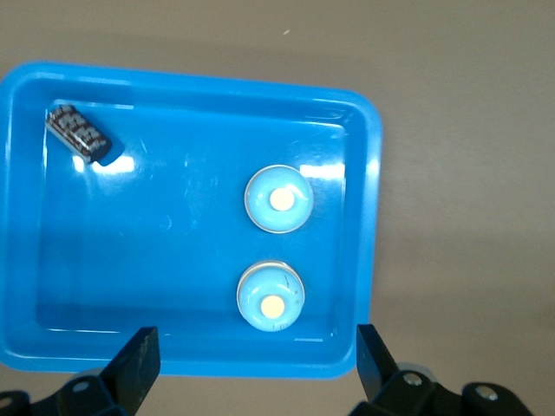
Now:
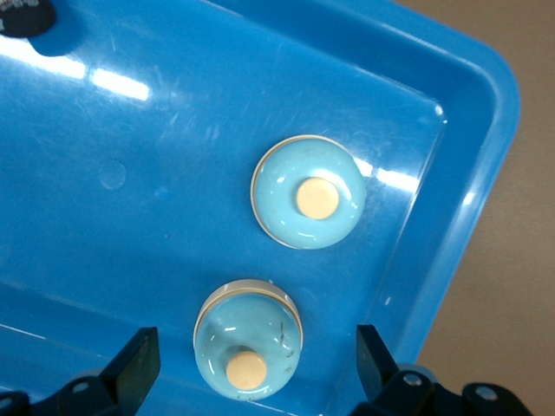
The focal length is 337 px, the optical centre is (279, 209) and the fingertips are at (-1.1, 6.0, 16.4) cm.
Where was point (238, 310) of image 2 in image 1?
[258, 277]
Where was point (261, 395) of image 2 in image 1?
[286, 320]
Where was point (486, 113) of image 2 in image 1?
[363, 124]
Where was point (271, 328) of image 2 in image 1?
[280, 281]
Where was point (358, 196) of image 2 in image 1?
[306, 192]
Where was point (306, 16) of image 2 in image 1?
[247, 103]
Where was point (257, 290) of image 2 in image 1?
[266, 264]
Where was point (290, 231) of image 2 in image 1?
[275, 223]
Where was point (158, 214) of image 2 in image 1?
[197, 237]
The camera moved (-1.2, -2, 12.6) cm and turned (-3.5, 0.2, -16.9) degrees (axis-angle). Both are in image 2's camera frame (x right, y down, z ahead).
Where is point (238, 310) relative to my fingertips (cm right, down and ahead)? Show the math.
Match in image 1: (258, 277)
Lens distortion: small
With the camera's turn undone = (258, 277) rotated by (3.5, -0.2, 16.9) degrees = (241, 247)
Disparity in y = 247 − 310 = -63 px
Pixels from centre = 247 − 209 = 38 px
Depth = (focal length × move down − pixels from centre × move ahead) / disparity = (337 × (-2) − 38 × 12.6) / (-63) = (-674 − 478.8) / (-63) = -1152.8 / (-63) = 18.3 cm
Right of the camera = (x − centre x) × depth / focal length = (238 − 279) × 18.3 / 337 = -2.2 cm
Down from the camera = (y − centre y) × depth / focal length = (310 − 209) × 18.3 / 337 = 5.5 cm
Offset = (right, down, depth) − fingertips = (-2.2, 5.5, 18.3) − (-1.1, 6.0, 16.4) = (-1.1, -0.5, 1.9) cm
Between the fingers? no
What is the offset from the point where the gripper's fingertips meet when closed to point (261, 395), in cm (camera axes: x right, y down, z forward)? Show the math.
Match in image 1: (286, 320)
Lens distortion: small
With the camera's turn undone = (286, 320) rotated by (3.5, -0.2, 16.9) degrees = (256, 295)
Disparity in y = 295 − 395 = -100 px
Pixels from centre = 295 − 209 = 86 px
Depth = (focal length × move down − pixels from centre × move ahead) / disparity = (337 × (-2) − 86 × 12.6) / (-100) = (-674 − 1083.6) / (-100) = -1757.6 / (-100) = 17.6 cm
Right of the camera = (x − centre x) × depth / focal length = (261 − 279) × 17.6 / 337 = -0.9 cm
Down from the camera = (y − centre y) × depth / focal length = (395 − 209) × 17.6 / 337 = 9.7 cm
Offset = (right, down, depth) − fingertips = (-0.9, 9.7, 17.6) − (-1.1, 6.0, 16.4) = (0.2, 3.7, 1.2) cm
Between the fingers? no
